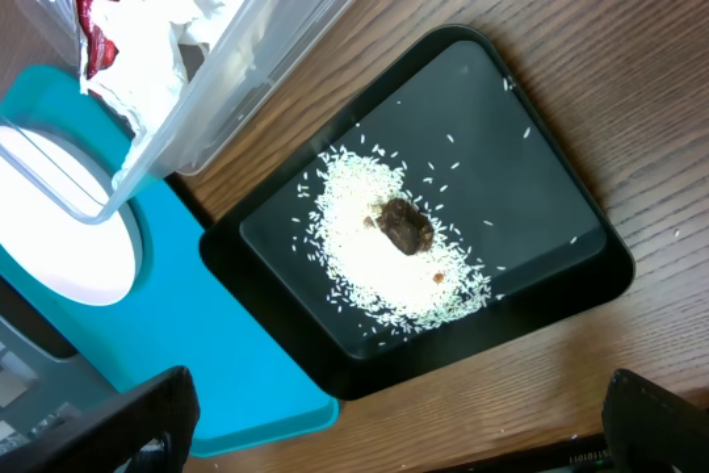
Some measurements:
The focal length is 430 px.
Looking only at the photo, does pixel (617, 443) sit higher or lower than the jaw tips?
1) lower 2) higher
1) lower
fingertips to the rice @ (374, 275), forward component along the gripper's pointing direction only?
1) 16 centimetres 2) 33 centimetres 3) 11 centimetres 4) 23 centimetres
4) 23 centimetres
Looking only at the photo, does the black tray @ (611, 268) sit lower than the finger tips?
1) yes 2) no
2) no
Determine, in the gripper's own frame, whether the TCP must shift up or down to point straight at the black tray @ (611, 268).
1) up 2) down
2) down
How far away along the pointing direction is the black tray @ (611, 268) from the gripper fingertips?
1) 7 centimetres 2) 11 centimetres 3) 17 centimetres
3) 17 centimetres
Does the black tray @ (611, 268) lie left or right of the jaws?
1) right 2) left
1) right
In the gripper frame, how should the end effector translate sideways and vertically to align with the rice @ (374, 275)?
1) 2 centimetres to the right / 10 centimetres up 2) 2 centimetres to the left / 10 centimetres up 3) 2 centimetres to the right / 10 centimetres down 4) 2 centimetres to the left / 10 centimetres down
4) 2 centimetres to the left / 10 centimetres down
